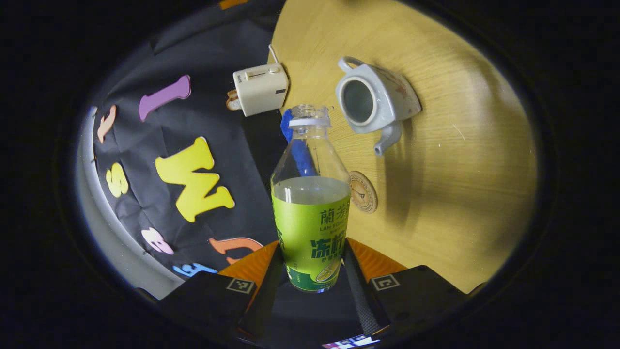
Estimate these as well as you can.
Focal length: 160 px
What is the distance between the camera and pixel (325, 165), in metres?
about 0.099 metres
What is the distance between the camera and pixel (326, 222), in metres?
about 0.097 metres
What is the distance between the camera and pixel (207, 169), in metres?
about 0.496 metres
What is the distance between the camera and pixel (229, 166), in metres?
about 0.520 metres
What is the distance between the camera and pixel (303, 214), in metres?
about 0.094 metres
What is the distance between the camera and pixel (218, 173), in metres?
about 0.513 metres
